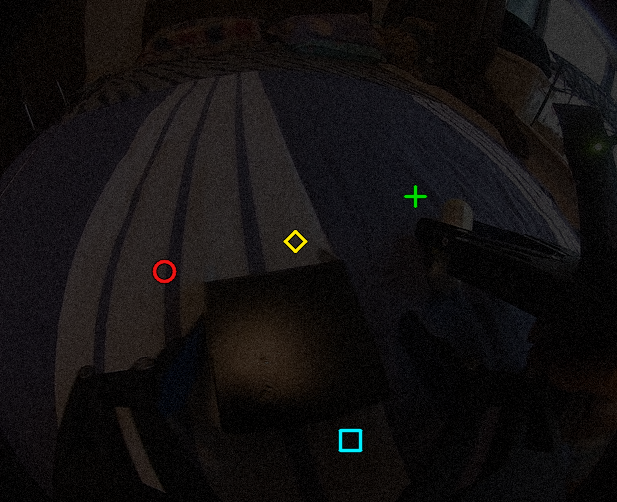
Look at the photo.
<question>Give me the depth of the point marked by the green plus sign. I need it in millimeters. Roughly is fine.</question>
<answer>Maybe 202 millimetres.</answer>
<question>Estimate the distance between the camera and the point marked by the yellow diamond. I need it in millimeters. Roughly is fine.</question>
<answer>Somewhere near 149 millimetres.</answer>
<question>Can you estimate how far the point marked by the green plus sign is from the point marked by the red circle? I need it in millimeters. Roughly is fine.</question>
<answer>211 millimetres</answer>
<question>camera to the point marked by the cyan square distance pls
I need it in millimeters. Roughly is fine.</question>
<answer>That's 83 millimetres.</answer>
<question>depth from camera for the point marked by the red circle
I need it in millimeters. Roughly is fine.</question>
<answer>125 millimetres from the camera.</answer>
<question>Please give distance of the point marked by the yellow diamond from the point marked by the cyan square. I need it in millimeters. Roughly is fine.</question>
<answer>Looks like 118 millimetres.</answer>
